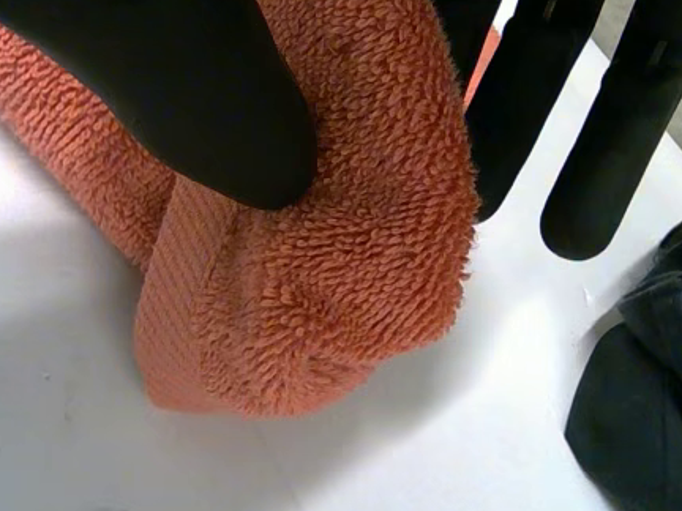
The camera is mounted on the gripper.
**Question:** the depth at the spot at pixel (648, 347) (cm)? Answer in a sentence.
**Answer:** The camera is separated from the spot at pixel (648, 347) by 20.7 cm.

**Question:** Give me the range from the camera to the spot at pixel (56, 443). Use cm. Answer in a sentence.
**Answer:** From the lens, the spot at pixel (56, 443) is about 11.5 cm away.

**Question:** Camera-wise, the spot at pixel (48, 74) or the spot at pixel (641, 306), which is closer? Answer in a sentence.
**Answer:** Comparing how far the spot at pixel (48, 74) and the spot at pixel (641, 306) are from the camera, the nearer is the spot at pixel (48, 74).

**Question:** What depth does the camera see the spot at pixel (207, 459) at (cm)? Answer in a sentence.
**Answer:** From the lens, the spot at pixel (207, 459) is about 12.9 cm away.

